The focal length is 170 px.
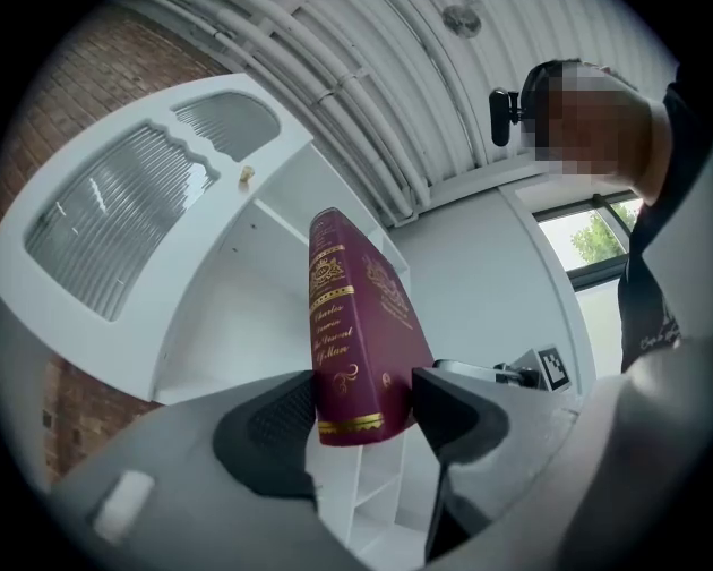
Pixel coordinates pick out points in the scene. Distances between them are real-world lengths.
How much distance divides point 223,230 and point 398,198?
116.4 centimetres

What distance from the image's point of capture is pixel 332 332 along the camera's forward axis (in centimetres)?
9.2

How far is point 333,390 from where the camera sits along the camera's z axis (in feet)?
0.250

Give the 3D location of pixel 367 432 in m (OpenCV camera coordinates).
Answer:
(0.004, 0.064, 0.061)

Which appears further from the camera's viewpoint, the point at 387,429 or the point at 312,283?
the point at 312,283

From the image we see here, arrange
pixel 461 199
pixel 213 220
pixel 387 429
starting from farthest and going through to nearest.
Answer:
pixel 461 199 → pixel 213 220 → pixel 387 429

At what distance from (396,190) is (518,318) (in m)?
1.065

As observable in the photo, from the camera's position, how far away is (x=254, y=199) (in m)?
0.253

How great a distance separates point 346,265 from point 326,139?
1.199 meters

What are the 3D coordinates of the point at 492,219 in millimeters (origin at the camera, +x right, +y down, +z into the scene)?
(966, -473, 973)

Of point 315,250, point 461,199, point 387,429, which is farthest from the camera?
point 461,199

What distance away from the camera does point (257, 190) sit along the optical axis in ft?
0.817

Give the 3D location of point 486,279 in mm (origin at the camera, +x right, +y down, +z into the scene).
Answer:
(754, -36, 851)

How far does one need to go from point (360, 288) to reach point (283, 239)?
0.287 metres

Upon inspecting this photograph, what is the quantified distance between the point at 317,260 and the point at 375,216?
1405 mm

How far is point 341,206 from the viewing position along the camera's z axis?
1.929 feet

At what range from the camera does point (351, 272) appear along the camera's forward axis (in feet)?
0.349

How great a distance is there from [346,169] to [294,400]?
1302 millimetres

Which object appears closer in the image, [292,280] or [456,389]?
[456,389]

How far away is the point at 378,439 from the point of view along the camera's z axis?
0.059 meters

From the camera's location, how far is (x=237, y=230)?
314 millimetres

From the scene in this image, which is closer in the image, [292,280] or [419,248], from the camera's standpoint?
[292,280]

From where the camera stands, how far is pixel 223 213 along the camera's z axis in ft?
0.635
